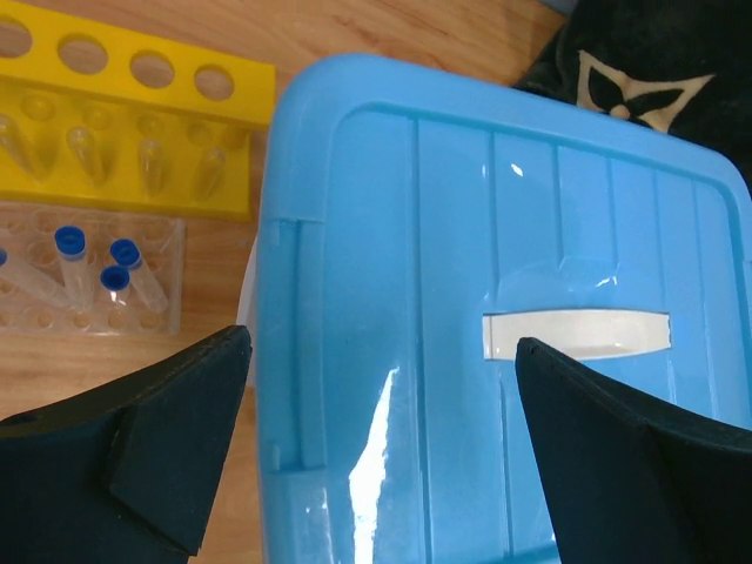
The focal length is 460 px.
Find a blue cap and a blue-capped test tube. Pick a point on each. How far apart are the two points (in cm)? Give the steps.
Blue cap: pixel (115, 279), depth ≈ 23.9 cm
Blue-capped test tube: pixel (68, 237), depth ≈ 23.3 cm
Offset in the image plane ≈ 3.0 cm
Depth offset = 23.9 - 23.3 = 0.6 cm
Total distance = sqrt(offset in the image plane^2 + depth offset^2) = sqrt(3.0^2 + 0.6^2) = 3.1 cm
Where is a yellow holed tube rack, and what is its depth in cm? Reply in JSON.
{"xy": [121, 118], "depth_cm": 30.7}
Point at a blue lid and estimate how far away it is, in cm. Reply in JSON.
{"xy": [437, 200], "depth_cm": 20.4}
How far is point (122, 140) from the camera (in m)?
0.306
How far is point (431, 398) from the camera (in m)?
0.193
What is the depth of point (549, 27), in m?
0.532
